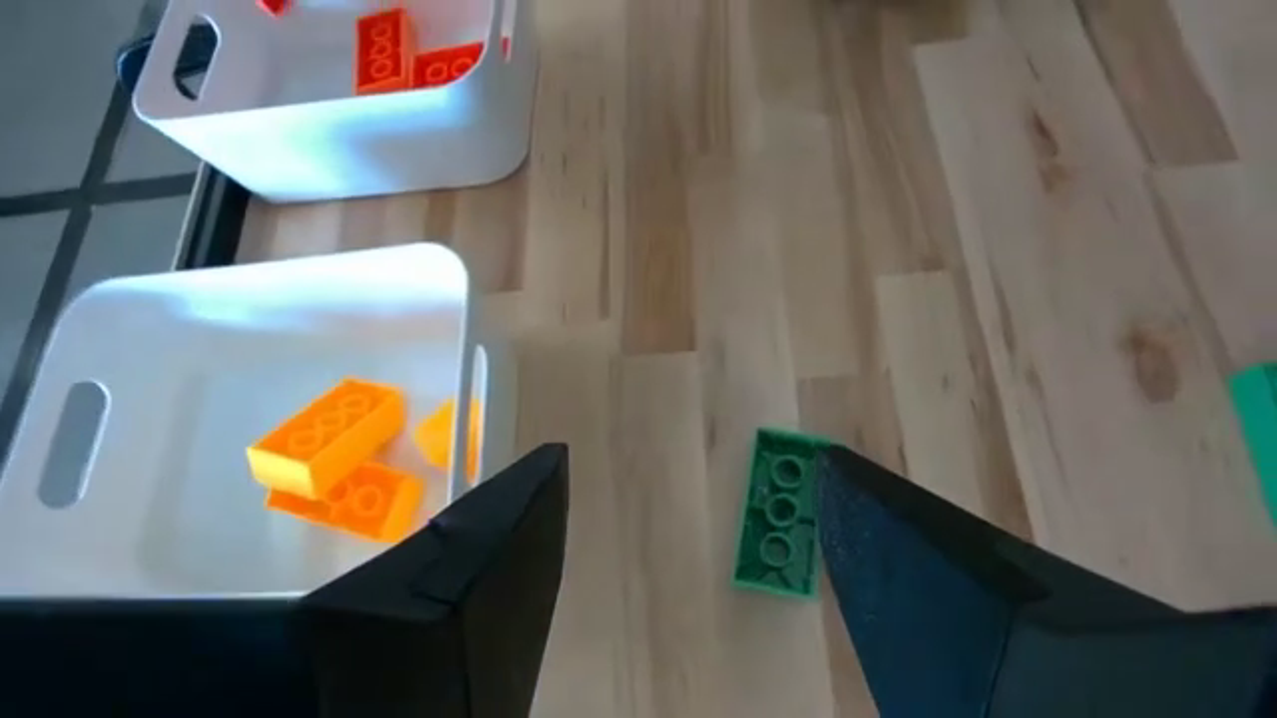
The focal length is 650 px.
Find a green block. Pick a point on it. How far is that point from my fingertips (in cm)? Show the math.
Where the fingertips would meet: pixel (702, 478), depth: about 11.0 cm
Green block: pixel (779, 521), depth: about 26.3 cm
Ahead = object depth - fingertip depth = 26.3 - 11.0 = 15.3 cm
Right of the fingertips: about 4.5 cm
Down from the fingertips: about 4.4 cm
Straight-line distance = sqrt(ahead^2 + right^2 + down^2) = sqrt(15.3^2 + 4.5^2 + 4.4^2) = 16.5 cm
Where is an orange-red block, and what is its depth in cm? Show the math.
Location: (384, 30)
Opposite edges: (356, 51), (414, 51)
Apparent size = 414 - 356 = 58 px
Physical size: about 3.7 cm
Depth = focal length * physical size / apparent size = 650 * 3.7 / 58 = 41.5 cm
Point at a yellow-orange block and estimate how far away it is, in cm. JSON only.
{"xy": [348, 425], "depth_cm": 28.8}
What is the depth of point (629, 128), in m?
0.377
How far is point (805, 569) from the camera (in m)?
0.256
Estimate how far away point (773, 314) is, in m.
0.319
